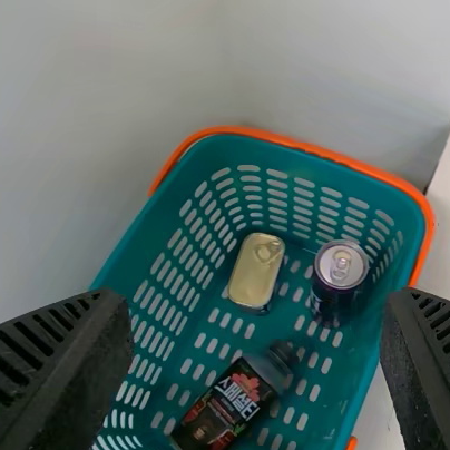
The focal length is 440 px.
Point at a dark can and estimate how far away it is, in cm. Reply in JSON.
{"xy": [340, 267], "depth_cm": 44.2}
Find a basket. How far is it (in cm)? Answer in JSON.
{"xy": [234, 183], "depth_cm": 53.1}
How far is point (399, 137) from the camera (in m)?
0.591
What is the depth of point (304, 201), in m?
0.534
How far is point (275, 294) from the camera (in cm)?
59.3
